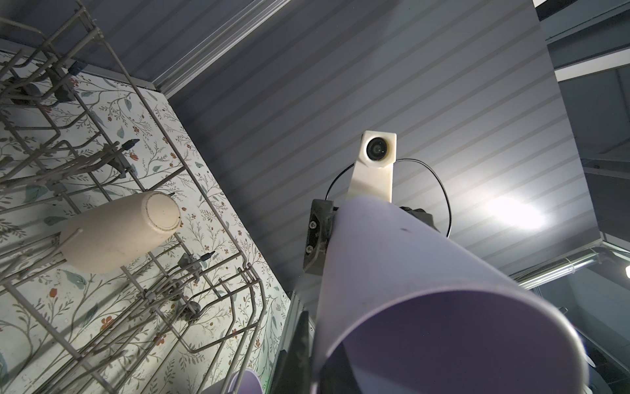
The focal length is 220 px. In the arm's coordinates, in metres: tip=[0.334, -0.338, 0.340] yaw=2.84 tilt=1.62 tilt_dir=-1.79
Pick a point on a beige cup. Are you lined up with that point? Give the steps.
Beige cup: at (119, 231)
Where the gripper would land if it went straight down: (313, 325)
Gap right in the image ≈ -0.083 m
Gap up in the image ≈ 0.149 m
Image right, in the arm's axes = (cos(yaw), sin(yaw)) = (cos(2.84), sin(2.84)) = (-0.955, 0.297)
Image up, in the arm's axes = (-sin(yaw), cos(yaw)) = (-0.297, -0.955)
Move = gap right × image right + gap up × image up = -0.083 × (-0.955, 0.297) + 0.149 × (-0.297, -0.955) = (0.035, -0.167) m
Target = tip + move = (0.334, -0.338) + (0.035, -0.167) = (0.369, -0.505) m
Length of the move = √(0.035² + (-0.167)²) = 0.171 m
Lined up (within 0.02 m)? 0.171 ≥ 0.02, so no
